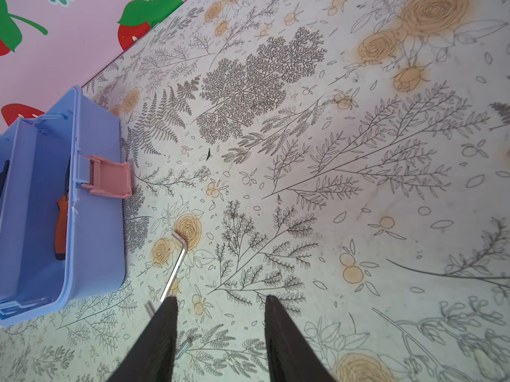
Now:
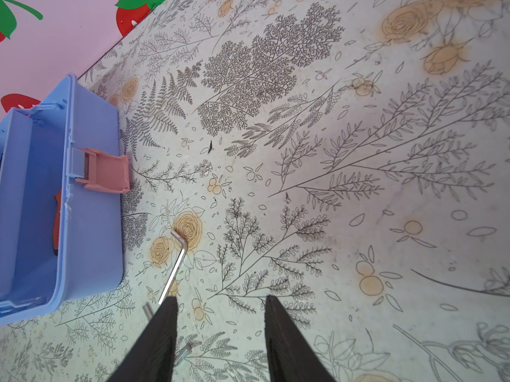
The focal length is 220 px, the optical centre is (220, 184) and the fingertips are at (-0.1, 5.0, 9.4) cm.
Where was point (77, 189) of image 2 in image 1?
[83, 194]
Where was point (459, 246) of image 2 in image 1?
[425, 237]
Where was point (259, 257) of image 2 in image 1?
[255, 253]
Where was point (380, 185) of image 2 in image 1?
[359, 187]
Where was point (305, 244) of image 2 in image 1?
[295, 240]
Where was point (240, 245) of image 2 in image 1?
[237, 244]
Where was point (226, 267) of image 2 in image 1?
[224, 264]
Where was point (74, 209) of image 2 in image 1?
[80, 212]
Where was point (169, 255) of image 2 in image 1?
[170, 255]
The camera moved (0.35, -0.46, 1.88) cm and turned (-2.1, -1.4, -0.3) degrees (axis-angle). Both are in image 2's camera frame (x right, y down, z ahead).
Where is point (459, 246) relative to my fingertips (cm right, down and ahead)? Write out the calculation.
Match in image 1: (425, 237)
Lens distortion: small
Corrected for the turn = (425, 237) rotated by (2.1, 1.4, 0.3) degrees = (433, 231)
Parallax in x = 433 − 459 = -26 px
Pixels from centre = 433 − 220 = 213 px
Depth = (focal length × move right − pixels from centre × move ahead) ÷ parallax = (220 × 0.35 − 213 × 1.88) ÷ (-26) = (77 − 400.44) ÷ (-26) = -323.44 ÷ (-26) = 12.4 cm
Right of the camera ≈ 13.5 cm
Down from the camera ≈ 3.3 cm
Offset = (right, down, depth) − fingertips = (13.5, 3.3, 12.4) − (-0.1, 5.0, 9.4) = (13.6, -1.7, 3.0) cm
Is that point where the fingertips would close? no
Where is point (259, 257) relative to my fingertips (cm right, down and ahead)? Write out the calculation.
Match in image 1: (255, 253)
Lens distortion: small
Corrected for the turn = (255, 253) rotated by (2.1, 1.4, 0.3) degrees = (260, 245)
Parallax in y = 245 − 257 = -12 px
Pixels from centre = 245 − 184 = 61 px
Depth = (focal length × move down − pixels from centre × move ahead) ÷ parallax = (220 × (-0.46) − 61 × 1.88) ÷ (-12) = (-101.2 − 114.68) ÷ (-12) = -215.88 ÷ (-12) = 18.0 cm
Right of the camera ≈ 3.2 cm
Down from the camera ≈ 5.5 cm
Offset = (right, down, depth) − fingertips = (3.2, 5.5, 18.0) − (-0.1, 5.0, 9.4) = (3.3, 0.5, 8.6) cm
Is that point where the fingertips would close? no
